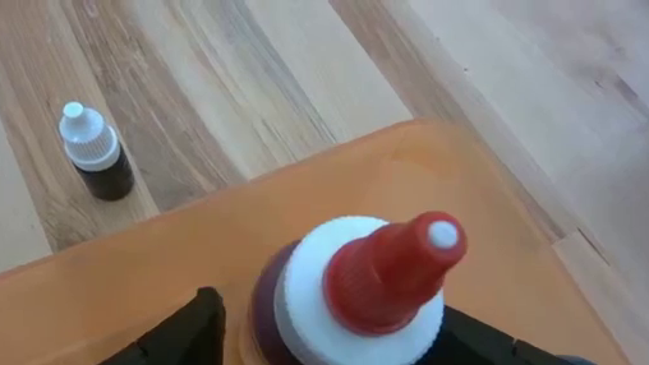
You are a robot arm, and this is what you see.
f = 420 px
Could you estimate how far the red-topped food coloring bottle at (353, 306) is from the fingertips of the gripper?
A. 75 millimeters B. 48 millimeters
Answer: B
